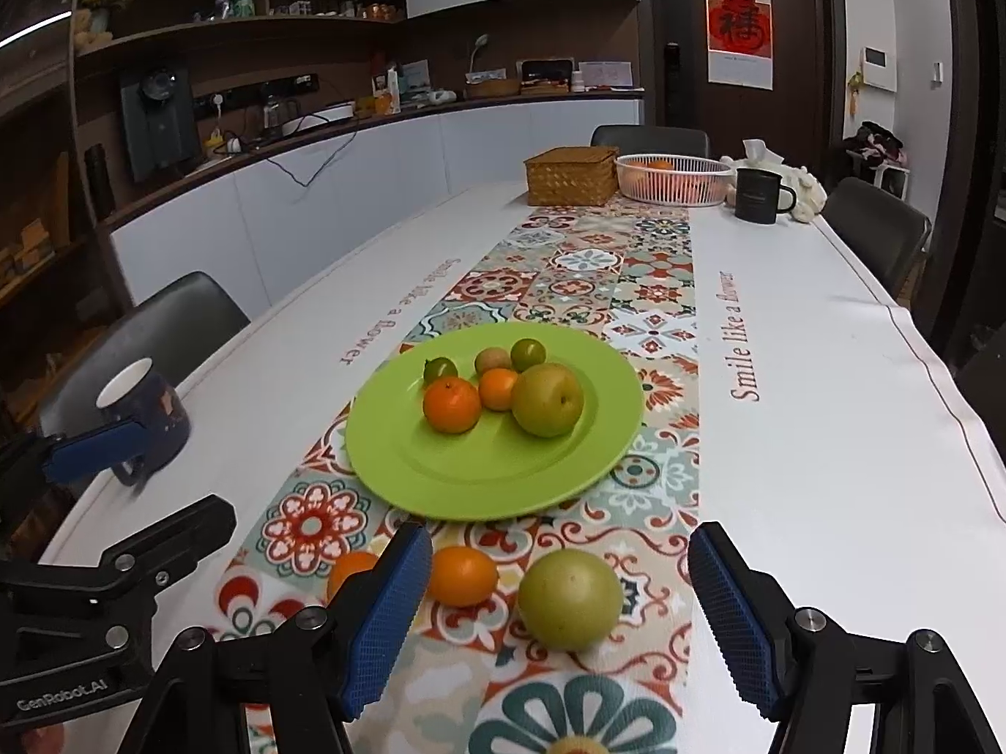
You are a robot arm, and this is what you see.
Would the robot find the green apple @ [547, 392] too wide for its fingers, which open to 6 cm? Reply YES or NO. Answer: NO.
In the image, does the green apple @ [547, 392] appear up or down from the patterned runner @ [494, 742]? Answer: up
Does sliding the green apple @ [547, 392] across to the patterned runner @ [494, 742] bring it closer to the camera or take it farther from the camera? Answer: closer
